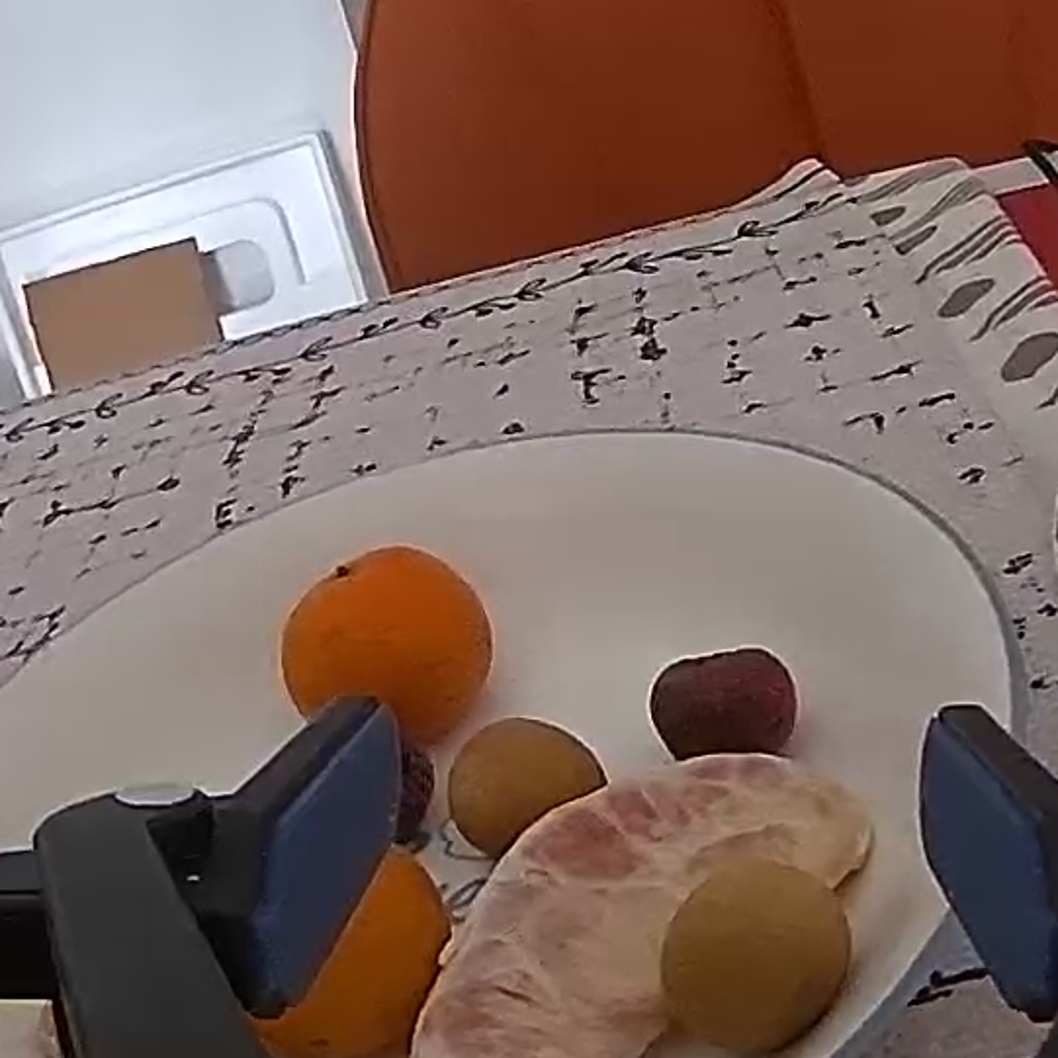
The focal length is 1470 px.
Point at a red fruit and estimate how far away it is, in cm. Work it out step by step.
Location: (734, 699)
Edges: (650, 706), (796, 700)
Size in pixels = sqrt((796 - 650)**2 + (706 - 700)**2) = 146 px
Physical size ~ 2.6 cm
Distance from the camera = focal length * physical size / size in pixels = 1470 * 2.6 / 146 = 26.2 cm
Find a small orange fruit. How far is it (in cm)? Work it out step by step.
Location: (397, 628)
Edges: (291, 613), (489, 665)
Size in pixels = sqrt((489 - 291)**2 + (665 - 613)**2) = 205 px
Physical size ~ 4.0 cm
Distance from the camera = focal length * physical size / size in pixels = 1470 * 4.0 / 205 = 28.7 cm
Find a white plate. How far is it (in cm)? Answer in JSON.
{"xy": [615, 558], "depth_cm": 30.1}
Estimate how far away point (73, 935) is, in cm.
7.4
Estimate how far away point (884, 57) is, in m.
0.78
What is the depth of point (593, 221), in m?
0.73
